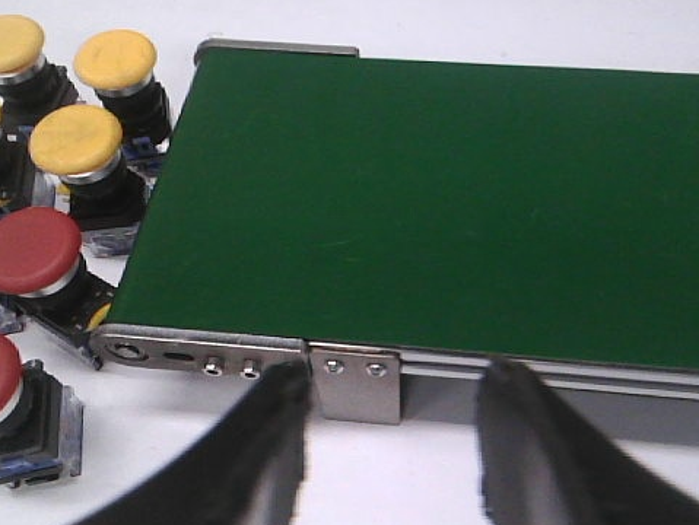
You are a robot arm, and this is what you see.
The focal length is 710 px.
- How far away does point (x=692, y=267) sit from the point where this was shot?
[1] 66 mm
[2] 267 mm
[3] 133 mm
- 2
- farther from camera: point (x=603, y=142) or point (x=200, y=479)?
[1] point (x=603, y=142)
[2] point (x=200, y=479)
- 1
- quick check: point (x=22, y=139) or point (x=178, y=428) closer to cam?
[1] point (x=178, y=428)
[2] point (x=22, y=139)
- 1
